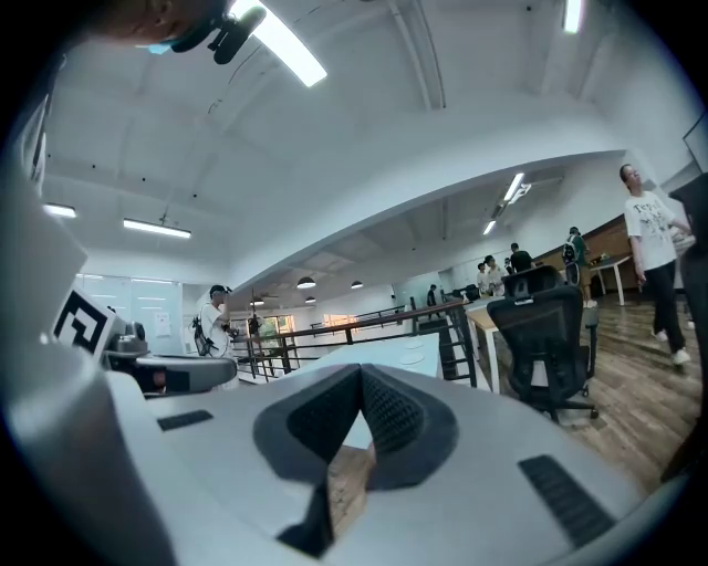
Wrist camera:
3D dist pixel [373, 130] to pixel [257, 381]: 4.92 m
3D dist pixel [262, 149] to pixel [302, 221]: 1.44 m
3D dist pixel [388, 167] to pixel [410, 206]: 0.61 m
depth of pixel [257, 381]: 2.76 m
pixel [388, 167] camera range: 1.83 m
